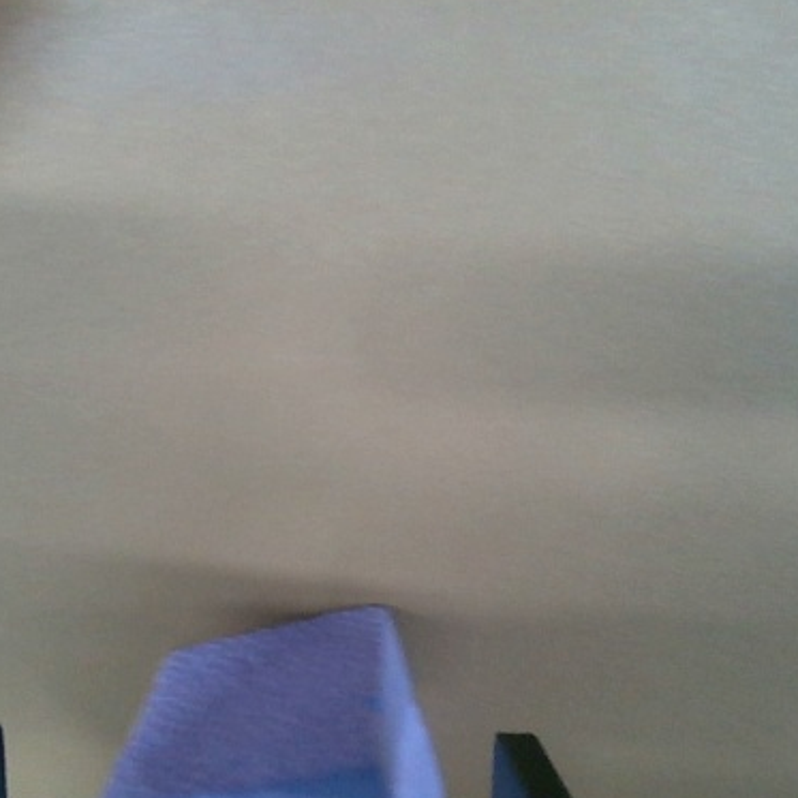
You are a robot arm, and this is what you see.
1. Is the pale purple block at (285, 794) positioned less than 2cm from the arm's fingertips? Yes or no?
yes
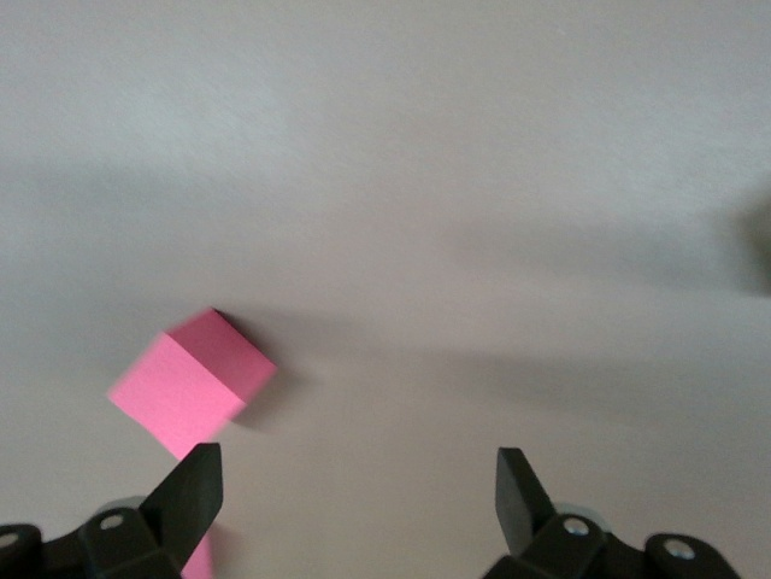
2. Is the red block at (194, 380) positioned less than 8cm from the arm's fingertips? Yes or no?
no
